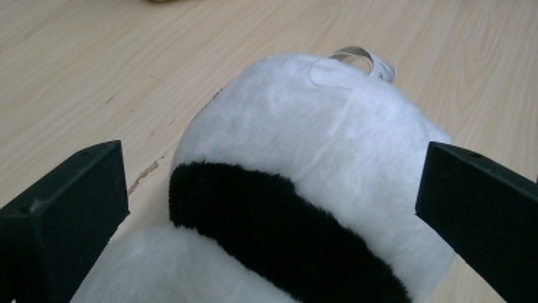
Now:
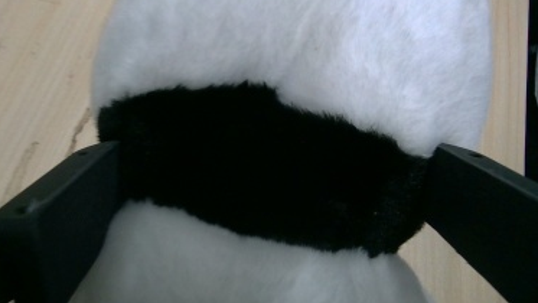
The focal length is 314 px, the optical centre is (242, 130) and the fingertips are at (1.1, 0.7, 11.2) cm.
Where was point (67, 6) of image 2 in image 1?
[167, 85]
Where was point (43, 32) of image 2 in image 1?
[145, 98]
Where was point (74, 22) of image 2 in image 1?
[168, 97]
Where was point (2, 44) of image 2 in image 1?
[114, 98]
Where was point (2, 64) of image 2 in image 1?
[108, 111]
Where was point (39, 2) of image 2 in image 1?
[149, 77]
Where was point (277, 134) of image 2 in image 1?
[287, 214]
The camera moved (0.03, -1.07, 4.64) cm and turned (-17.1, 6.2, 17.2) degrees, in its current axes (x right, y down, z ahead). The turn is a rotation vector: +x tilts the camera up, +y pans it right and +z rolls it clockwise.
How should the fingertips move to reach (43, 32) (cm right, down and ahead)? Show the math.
In image 1: (145, 98)
Lens distortion: small
Corrected for the turn = (145, 98) rotated by (17.1, -6.2, -17.2) degrees = (78, 35)
Parallax in x = 78 - 43 = 35 px
Pixels from centre = 78 - 242 = -164 px
Depth = (focal length * move right - pixels from centre * move ahead) / parallax = (314 * 0.03 - (-164) * 4.64) / 35 = (9.42 - (-760.96)) / 35 = 770.38 / 35 = 22.0 cm
Right of the camera ~ -14.1 cm
Down from the camera ~ -7.0 cm
Offset = (right, down, depth) - fingertips = (-14.1, -7.0, 22.0) - (1.1, 0.7, 11.2) = (-15.2, -7.7, 10.8) cm
If I closed now, would that point be between the fingertips? no
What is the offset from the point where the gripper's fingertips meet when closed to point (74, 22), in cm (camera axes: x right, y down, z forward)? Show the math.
In image 1: (168, 97)
Lens distortion: small
Corrected for the turn = (168, 97) rotated by (17.1, -6.2, -17.2) degrees = (103, 27)
Parallax in x = 103 - 74 = 29 px
Pixels from centre = 103 - 242 = -139 px
Depth = (focal length * move right - pixels from centre * move ahead) / parallax = (314 * 0.03 - (-139) * 4.64) / 29 = (9.42 - (-644.96)) / 29 = 654.38 / 29 = 22.6 cm
Right of the camera ~ -12.2 cm
Down from the camera ~ -7.9 cm
Offset = (right, down, depth) - fingertips = (-12.2, -7.9, 22.6) - (1.1, 0.7, 11.2) = (-13.3, -8.6, 11.4) cm
If I closed now, would that point be between the fingertips? no
